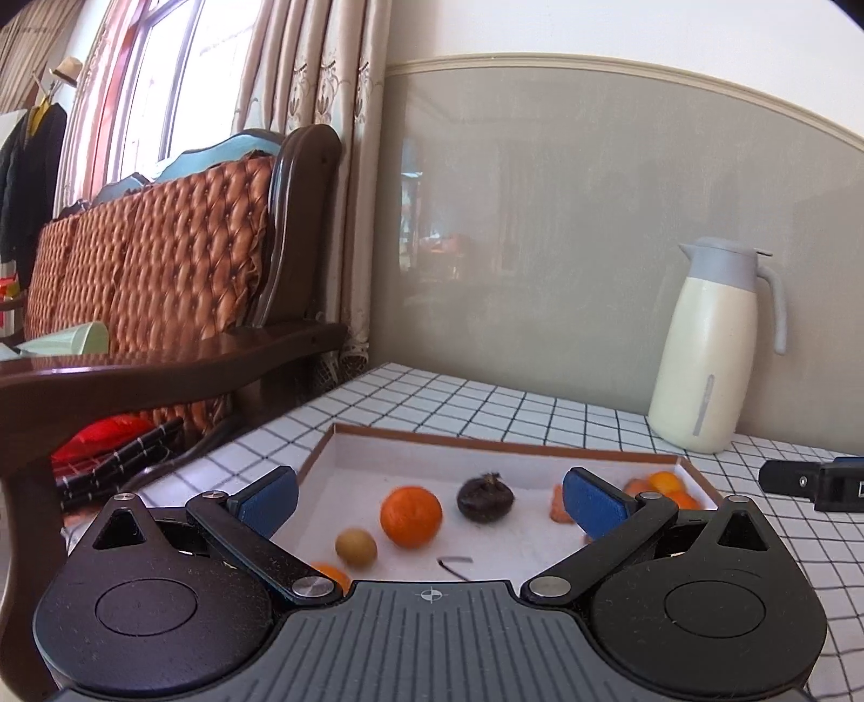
farther of the cream jug @ (x=710, y=346) and the shallow white box @ (x=346, y=451)	The cream jug.
range the dark purple fruit @ (x=485, y=497) to the small tan fruit @ (x=355, y=547)	10.7 centimetres.
farther from viewpoint the small tan fruit @ (x=355, y=547) vs the wooden sofa @ (x=179, y=260)	The wooden sofa.
